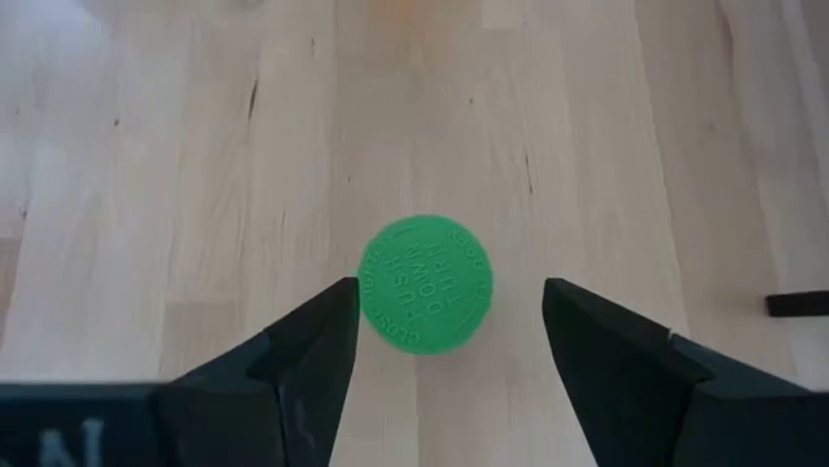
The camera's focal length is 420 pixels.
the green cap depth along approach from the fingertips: 21 millimetres.
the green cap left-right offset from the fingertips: Left 7 millimetres.
